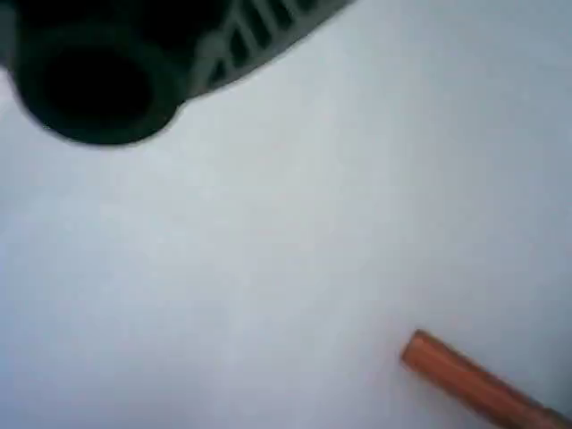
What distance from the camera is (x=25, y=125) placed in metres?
0.197

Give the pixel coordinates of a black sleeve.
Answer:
(88, 85)

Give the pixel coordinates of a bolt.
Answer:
[473,379]
